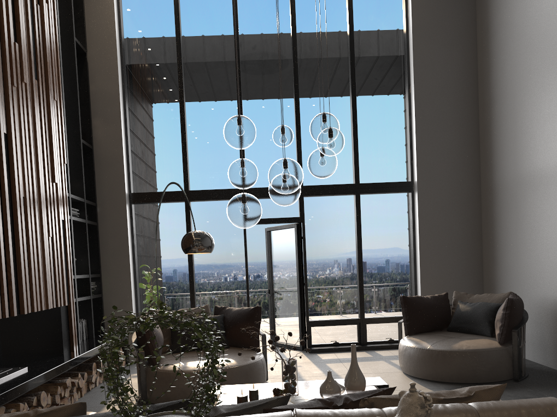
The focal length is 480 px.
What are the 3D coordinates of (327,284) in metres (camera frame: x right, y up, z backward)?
(0.75, -1.17, -7.29)

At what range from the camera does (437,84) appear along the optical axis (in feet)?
24.3

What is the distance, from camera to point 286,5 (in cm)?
777

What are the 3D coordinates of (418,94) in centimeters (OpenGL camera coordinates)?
(206, 165, -740)

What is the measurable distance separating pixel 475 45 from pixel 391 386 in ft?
17.3

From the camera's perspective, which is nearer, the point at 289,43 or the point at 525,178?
the point at 525,178

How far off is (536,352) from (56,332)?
563 cm

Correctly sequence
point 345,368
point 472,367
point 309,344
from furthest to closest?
point 309,344, point 345,368, point 472,367

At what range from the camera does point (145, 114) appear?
751 cm

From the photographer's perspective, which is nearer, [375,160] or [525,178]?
[525,178]

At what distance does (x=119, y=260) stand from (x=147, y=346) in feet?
8.65

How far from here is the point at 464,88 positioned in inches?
292

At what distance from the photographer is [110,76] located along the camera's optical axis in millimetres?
7281

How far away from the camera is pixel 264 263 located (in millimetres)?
24470

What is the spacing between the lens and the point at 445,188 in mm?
7247

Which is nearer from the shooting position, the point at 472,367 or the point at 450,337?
the point at 472,367

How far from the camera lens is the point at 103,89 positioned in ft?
23.8

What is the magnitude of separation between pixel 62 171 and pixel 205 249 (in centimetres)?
217

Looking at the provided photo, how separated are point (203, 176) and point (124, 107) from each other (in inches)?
59.1

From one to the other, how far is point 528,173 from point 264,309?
7292 millimetres

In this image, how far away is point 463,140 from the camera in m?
7.34

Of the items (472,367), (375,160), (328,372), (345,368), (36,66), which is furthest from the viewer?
(375,160)

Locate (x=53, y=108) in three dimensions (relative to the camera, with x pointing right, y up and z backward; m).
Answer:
(-2.44, 1.07, -5.44)
